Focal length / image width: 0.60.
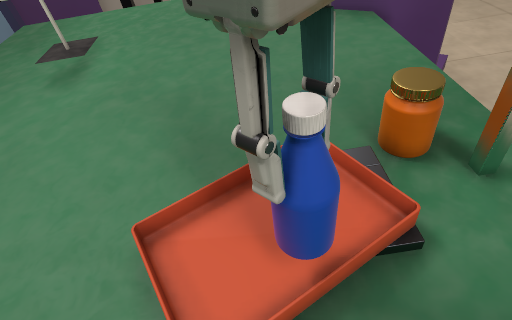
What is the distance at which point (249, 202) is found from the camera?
1.453 ft

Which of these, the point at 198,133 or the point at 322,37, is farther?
the point at 198,133

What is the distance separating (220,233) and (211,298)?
3.34 inches

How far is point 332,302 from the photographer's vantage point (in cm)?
35.0

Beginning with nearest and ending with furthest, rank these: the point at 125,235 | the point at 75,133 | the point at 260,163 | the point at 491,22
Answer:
the point at 260,163 < the point at 125,235 < the point at 75,133 < the point at 491,22

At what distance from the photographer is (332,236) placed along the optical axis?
292 millimetres

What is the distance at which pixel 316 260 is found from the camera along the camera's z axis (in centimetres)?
36.5

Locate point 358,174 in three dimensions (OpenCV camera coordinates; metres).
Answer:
(0.143, 0.020, 0.438)

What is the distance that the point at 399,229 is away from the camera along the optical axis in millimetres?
357

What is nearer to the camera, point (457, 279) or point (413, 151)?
point (457, 279)

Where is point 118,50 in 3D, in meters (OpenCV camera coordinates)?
(-0.441, -0.351, 1.006)

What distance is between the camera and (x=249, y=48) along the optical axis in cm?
15.9

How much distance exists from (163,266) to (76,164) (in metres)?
0.33

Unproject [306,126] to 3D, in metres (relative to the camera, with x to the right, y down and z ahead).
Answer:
(0.033, -0.022, 0.206)

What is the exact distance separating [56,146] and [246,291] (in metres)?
0.53

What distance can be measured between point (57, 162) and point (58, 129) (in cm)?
12.8

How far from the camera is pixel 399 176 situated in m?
0.47

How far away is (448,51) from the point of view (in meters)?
2.30

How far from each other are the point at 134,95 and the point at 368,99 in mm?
542

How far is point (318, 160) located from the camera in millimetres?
228

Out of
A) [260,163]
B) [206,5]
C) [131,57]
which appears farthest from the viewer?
[131,57]

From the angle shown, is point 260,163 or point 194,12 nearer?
point 194,12

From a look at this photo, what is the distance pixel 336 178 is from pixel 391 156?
29.7 centimetres
